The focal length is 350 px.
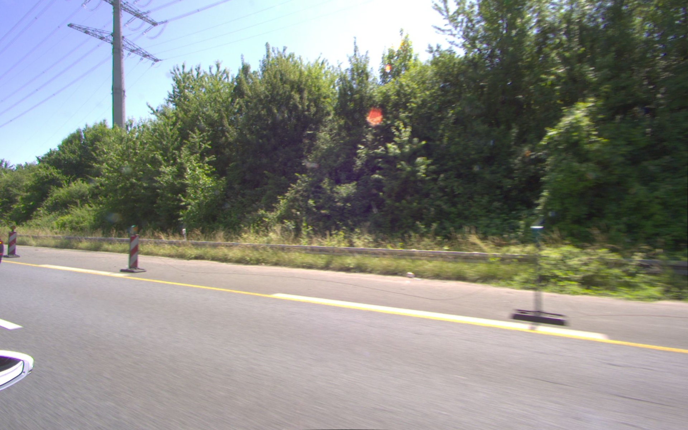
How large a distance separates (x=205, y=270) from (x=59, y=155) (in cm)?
3815

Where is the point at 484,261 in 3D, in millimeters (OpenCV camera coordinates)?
(4035, 1113, 10126)

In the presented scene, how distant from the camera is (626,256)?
342 inches

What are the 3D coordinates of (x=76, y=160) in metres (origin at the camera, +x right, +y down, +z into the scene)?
(-29.96, -6.59, 39.37)

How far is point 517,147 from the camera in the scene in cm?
1551

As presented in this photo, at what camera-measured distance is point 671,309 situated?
22.0 ft

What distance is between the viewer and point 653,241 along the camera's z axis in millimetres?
10048

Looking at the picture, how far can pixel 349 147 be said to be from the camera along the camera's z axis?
1922 centimetres

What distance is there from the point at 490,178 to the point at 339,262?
6891mm

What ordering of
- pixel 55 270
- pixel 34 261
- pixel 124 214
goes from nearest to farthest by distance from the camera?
pixel 55 270 < pixel 34 261 < pixel 124 214

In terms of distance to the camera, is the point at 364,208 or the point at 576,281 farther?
the point at 364,208

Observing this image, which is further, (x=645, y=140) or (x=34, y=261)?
(x=34, y=261)

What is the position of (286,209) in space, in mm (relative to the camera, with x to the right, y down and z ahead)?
(-2937, -573, 17715)

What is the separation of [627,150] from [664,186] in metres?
1.43

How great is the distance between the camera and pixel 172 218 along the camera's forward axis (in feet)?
82.9

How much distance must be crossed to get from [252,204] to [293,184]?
2.60 meters

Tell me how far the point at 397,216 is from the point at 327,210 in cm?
325

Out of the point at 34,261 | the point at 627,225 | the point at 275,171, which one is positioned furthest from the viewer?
the point at 275,171

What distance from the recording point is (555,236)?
1109cm

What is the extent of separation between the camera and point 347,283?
9490mm

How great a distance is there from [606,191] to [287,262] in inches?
456

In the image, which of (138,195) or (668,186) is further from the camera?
(138,195)

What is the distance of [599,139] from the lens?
11.2 m
